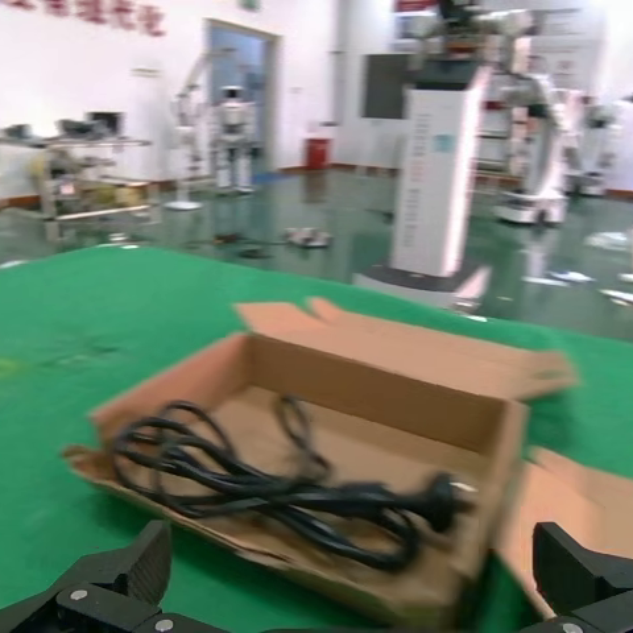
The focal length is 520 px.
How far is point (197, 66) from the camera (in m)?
5.643
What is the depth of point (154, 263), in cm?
86.6
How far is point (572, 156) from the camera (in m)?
5.387
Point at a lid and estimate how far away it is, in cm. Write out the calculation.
Pixel: (455, 361)
Opposite edges: (238, 310), (570, 385)
Size in the image = sqrt((570 - 238)^2 + (385 - 310)^2) = 340 px
Actual size ≈ 30.8 cm
Distance = focal length * actual size / size in the image = 520 * 30.8 / 340 = 47.1 cm
